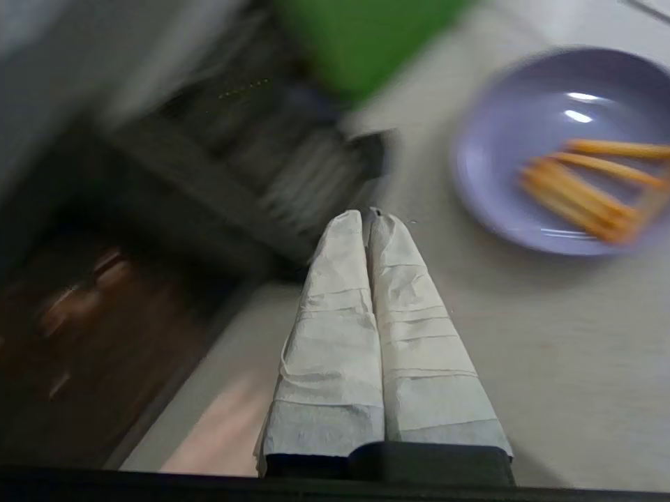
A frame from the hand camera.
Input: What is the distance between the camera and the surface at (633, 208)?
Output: 38.9 centimeters
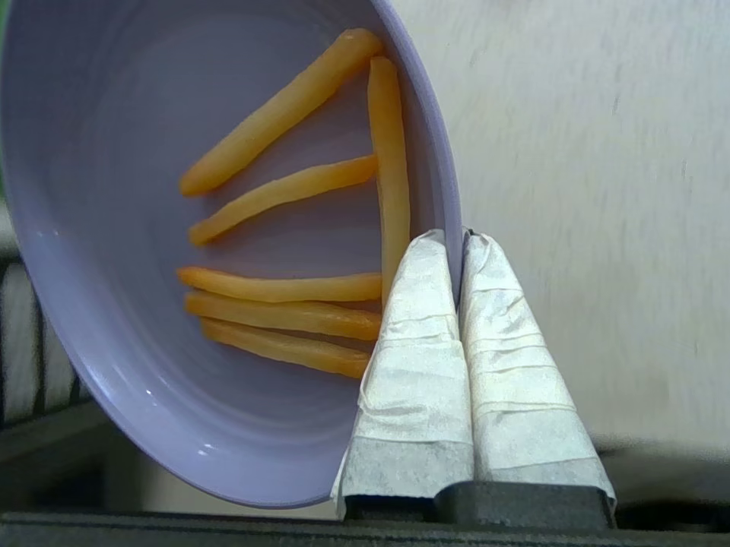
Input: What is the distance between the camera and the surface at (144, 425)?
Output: 19.4 centimeters
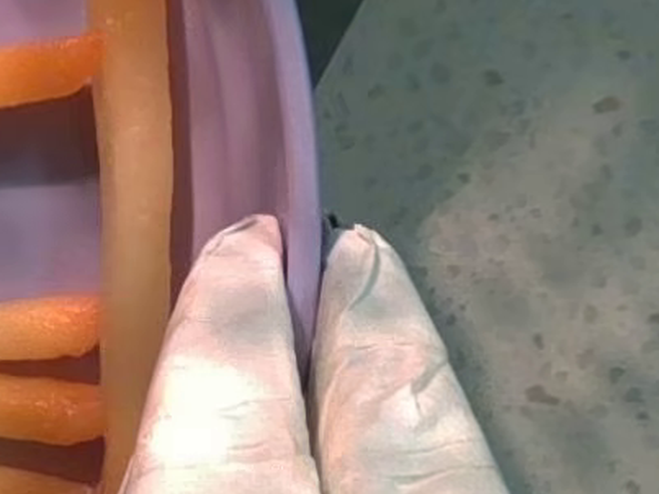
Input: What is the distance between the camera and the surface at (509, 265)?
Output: 19.6 centimeters
